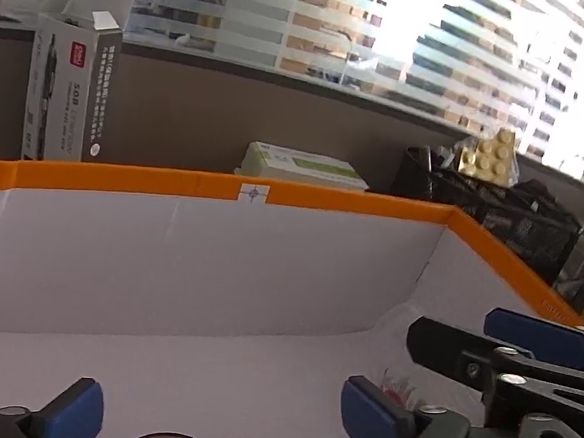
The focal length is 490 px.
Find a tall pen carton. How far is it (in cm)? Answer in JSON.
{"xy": [72, 90], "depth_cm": 30.5}
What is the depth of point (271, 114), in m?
0.398
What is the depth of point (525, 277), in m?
0.235
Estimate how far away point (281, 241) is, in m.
0.262
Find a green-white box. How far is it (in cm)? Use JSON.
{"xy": [304, 168], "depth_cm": 38.7}
